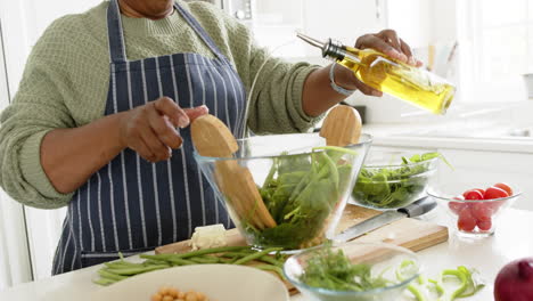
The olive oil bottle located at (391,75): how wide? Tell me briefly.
About 0.05 m across.
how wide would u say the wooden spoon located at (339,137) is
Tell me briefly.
About 0.06 m, judging by the image.
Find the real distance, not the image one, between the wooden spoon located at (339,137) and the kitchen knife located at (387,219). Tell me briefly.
~0.18 m
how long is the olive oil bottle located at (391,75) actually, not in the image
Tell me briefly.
0.26 m.
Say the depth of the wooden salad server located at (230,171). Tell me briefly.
1.11 m.
